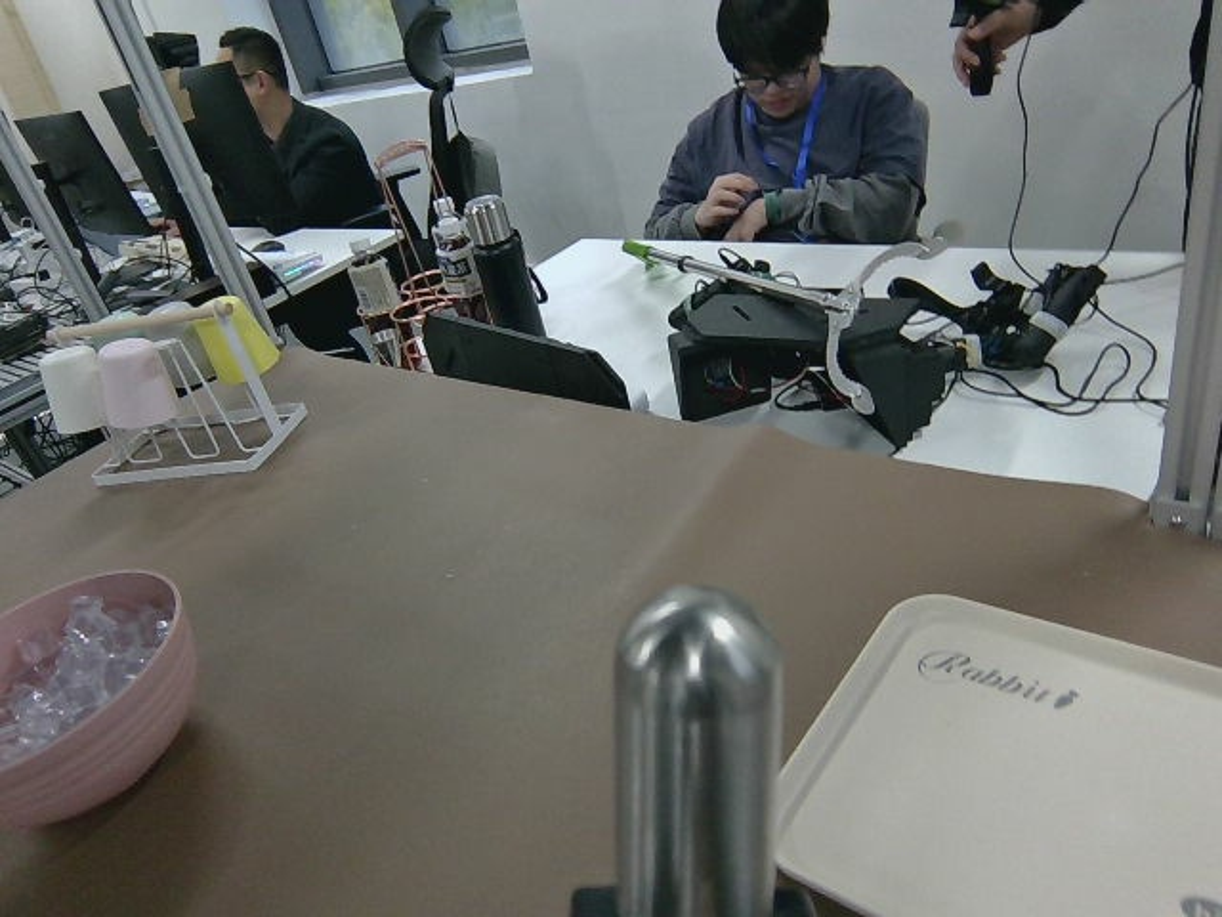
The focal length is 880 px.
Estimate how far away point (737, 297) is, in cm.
105.2
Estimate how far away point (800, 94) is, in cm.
173.4
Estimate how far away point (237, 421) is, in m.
1.101
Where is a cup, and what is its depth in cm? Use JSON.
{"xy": [138, 390], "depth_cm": 95.4}
